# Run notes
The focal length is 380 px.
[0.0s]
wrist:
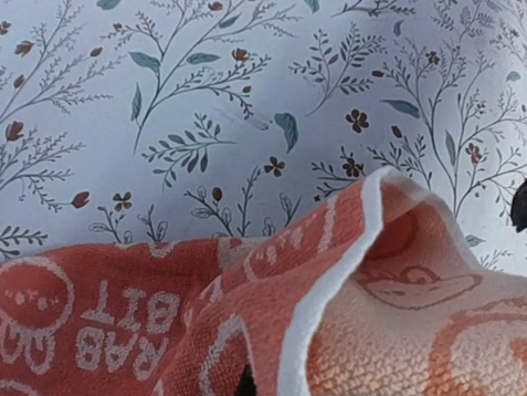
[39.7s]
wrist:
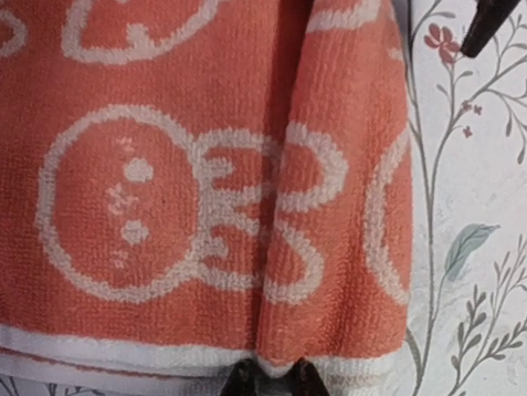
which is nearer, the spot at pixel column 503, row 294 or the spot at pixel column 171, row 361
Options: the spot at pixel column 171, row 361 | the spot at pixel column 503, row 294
the spot at pixel column 171, row 361
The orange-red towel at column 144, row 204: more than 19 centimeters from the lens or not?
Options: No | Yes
No
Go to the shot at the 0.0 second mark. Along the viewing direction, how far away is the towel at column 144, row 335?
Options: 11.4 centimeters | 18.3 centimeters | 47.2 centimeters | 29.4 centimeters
18.3 centimeters
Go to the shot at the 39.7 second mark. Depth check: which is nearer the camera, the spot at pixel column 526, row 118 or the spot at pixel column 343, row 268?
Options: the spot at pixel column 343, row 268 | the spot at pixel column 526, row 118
the spot at pixel column 343, row 268
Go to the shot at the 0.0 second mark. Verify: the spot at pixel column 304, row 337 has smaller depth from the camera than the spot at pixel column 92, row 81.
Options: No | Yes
Yes
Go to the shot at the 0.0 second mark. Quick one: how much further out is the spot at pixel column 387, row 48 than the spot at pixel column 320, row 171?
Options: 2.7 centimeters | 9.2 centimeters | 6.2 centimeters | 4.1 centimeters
4.1 centimeters
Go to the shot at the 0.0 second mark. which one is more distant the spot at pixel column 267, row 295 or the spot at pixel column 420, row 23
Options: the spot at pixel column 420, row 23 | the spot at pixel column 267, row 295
the spot at pixel column 420, row 23
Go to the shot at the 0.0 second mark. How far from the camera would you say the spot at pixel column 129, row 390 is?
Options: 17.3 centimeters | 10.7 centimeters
17.3 centimeters
